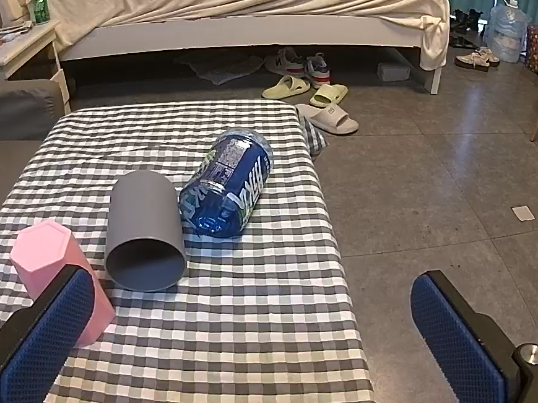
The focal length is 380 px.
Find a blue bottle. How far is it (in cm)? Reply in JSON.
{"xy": [218, 200], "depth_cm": 35.4}
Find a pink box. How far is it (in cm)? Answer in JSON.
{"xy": [46, 245], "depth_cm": 24.8}
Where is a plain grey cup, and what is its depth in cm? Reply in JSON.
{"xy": [146, 251], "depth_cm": 35.0}
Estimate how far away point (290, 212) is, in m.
0.414
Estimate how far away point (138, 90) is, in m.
1.867
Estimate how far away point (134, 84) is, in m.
1.921
